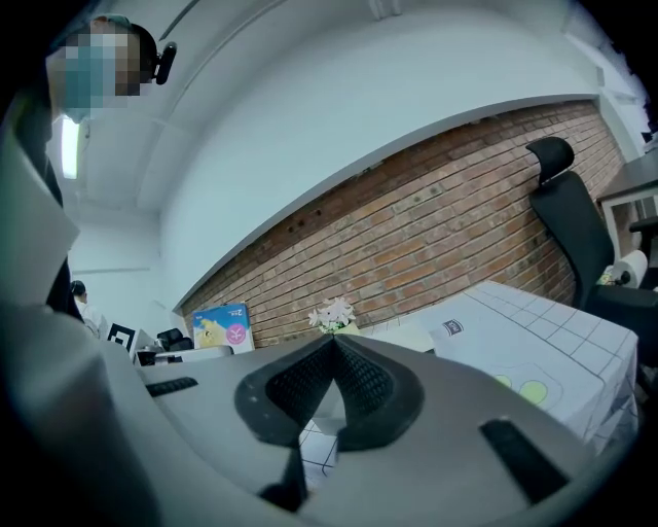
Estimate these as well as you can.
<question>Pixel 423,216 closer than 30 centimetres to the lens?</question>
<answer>Nope</answer>
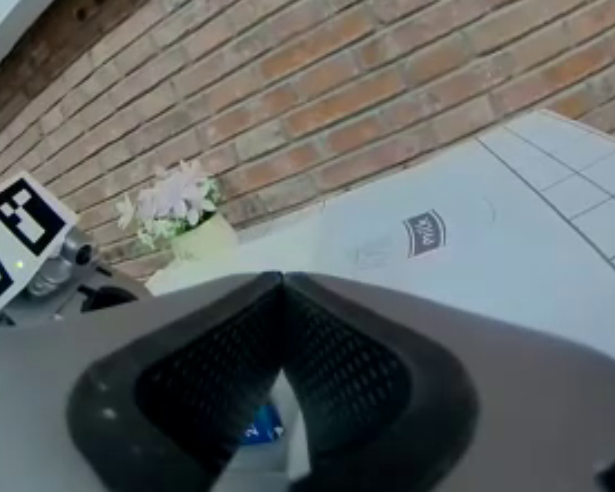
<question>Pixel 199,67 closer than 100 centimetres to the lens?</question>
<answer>Yep</answer>
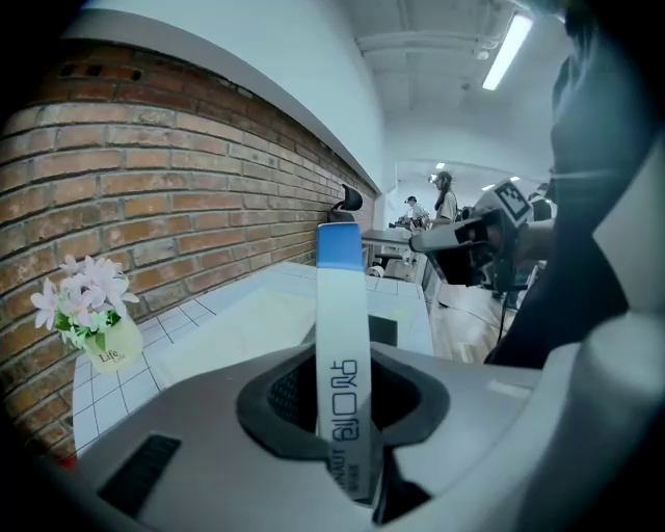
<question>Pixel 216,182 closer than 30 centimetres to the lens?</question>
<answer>Nope</answer>
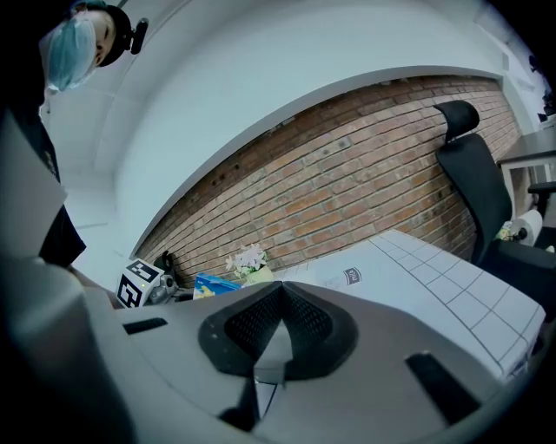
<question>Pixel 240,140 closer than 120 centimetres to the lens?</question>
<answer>Yep</answer>
